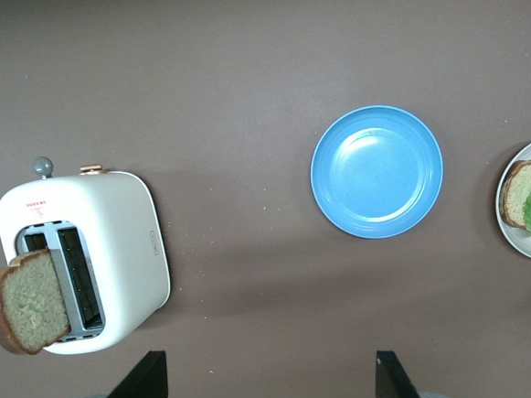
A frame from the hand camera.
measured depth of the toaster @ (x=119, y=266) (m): 0.436
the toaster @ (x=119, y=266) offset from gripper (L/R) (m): 0.208 to the left
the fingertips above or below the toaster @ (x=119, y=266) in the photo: below
